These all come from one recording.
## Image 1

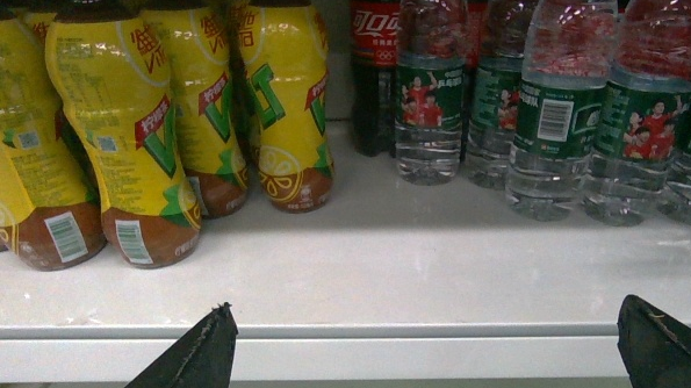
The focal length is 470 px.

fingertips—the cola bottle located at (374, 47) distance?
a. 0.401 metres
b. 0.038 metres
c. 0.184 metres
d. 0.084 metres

a.

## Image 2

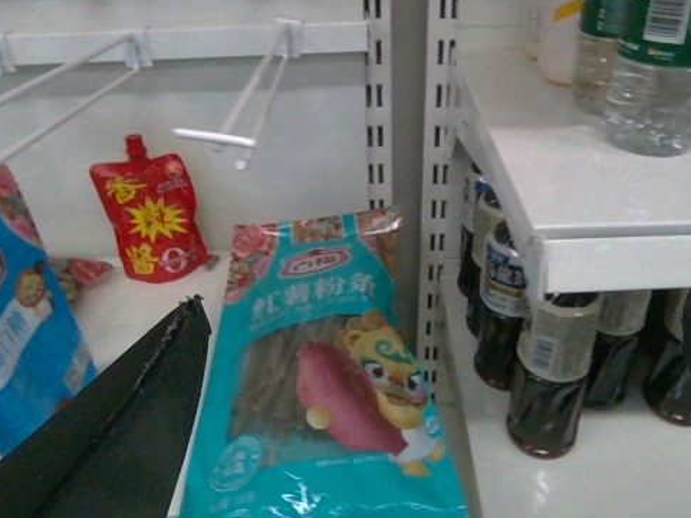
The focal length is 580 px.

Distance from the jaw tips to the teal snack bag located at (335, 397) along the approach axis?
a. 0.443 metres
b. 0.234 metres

b.

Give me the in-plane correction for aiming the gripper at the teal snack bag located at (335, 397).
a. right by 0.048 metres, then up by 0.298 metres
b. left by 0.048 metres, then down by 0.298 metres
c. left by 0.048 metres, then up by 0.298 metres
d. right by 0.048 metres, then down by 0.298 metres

b.

